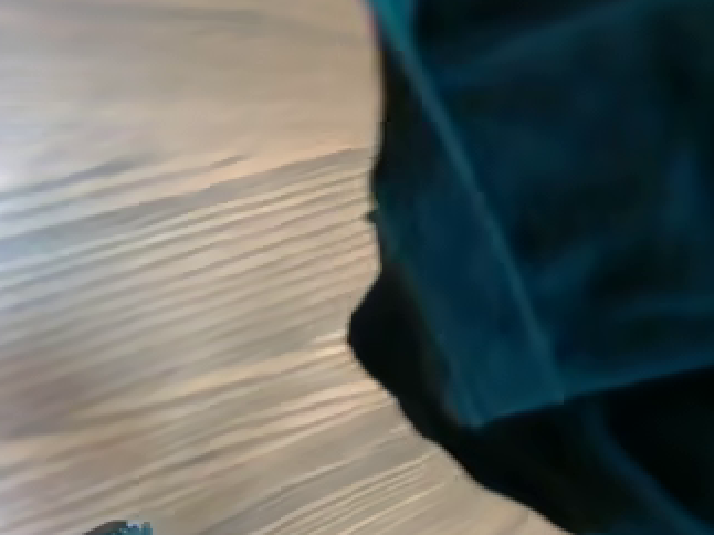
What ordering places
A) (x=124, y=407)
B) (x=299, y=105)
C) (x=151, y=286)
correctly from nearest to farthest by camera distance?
(x=124, y=407)
(x=151, y=286)
(x=299, y=105)

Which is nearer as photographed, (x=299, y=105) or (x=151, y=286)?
(x=151, y=286)

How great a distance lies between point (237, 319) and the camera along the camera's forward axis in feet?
1.351

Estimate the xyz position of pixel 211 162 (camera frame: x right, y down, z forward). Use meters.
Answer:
(-0.080, -0.059, 0.438)

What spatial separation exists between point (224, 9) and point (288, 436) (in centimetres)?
27.0

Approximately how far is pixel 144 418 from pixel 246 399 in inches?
2.13

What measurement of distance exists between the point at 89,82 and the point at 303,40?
16.1 cm

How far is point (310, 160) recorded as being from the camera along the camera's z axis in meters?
0.485

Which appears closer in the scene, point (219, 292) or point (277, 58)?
point (219, 292)

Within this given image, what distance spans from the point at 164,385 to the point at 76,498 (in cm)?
6.5

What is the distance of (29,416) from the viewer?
1.100ft

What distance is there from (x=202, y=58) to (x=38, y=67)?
0.312ft

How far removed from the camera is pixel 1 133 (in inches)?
14.72

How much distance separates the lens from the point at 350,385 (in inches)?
17.38

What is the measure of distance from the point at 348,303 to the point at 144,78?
0.560 ft

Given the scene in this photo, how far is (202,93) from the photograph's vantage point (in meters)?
0.452

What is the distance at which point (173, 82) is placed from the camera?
1.448 ft

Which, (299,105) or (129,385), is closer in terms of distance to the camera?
(129,385)

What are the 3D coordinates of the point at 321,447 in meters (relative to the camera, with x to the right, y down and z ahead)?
(-0.019, 0.103, 0.414)

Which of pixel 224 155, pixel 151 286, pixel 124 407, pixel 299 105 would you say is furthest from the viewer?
pixel 299 105

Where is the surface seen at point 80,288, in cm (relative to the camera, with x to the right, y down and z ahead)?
(-12.7, 1.1, 36.9)

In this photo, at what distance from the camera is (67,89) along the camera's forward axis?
1.317 ft

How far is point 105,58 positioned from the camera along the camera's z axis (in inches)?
16.57
